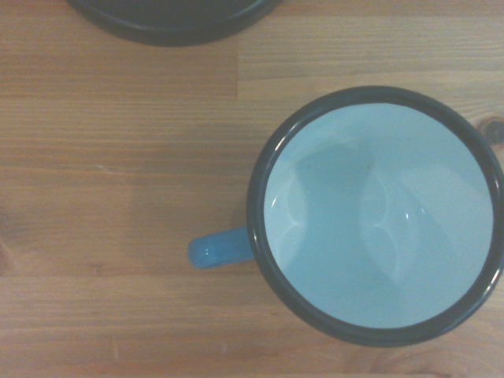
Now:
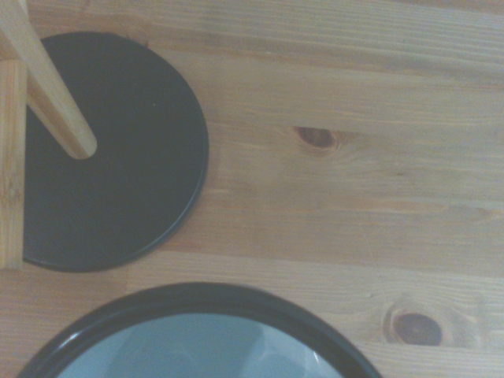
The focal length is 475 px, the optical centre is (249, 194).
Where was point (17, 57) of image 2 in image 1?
out of view
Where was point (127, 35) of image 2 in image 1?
out of view
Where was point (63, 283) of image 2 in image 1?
[165, 59]
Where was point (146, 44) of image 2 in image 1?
out of view
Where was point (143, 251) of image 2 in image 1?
[254, 11]
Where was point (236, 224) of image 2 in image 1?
out of view
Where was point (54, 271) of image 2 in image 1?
[154, 46]
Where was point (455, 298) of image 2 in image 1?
out of view
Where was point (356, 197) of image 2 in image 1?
out of view
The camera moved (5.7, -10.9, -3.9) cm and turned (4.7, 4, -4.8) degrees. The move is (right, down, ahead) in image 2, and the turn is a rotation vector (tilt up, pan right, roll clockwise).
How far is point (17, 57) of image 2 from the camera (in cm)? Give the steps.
Match in image 1: out of view, so can't triangulate
Depth: about 18.5 cm
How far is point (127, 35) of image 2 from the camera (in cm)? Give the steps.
Match in image 1: out of view, so can't triangulate
Depth: about 33.5 cm
